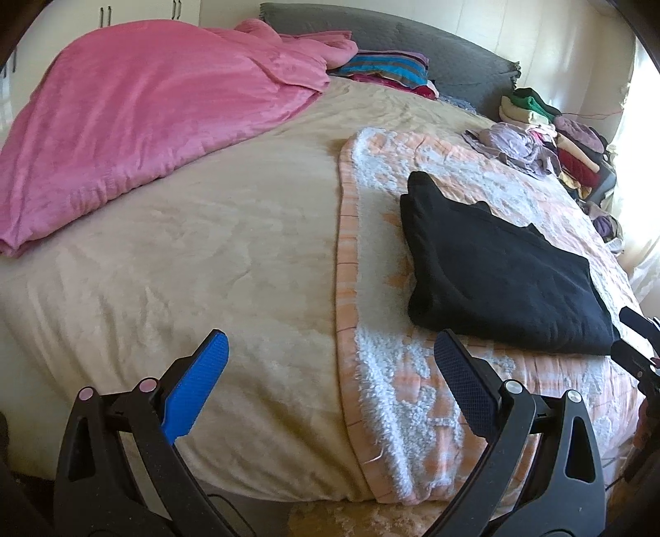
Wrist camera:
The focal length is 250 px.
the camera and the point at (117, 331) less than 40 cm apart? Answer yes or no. yes
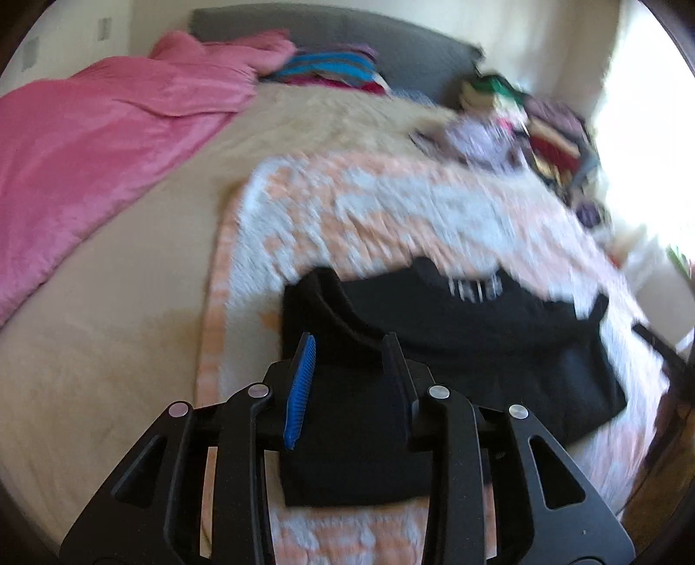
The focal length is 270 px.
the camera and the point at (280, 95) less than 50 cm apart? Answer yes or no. no
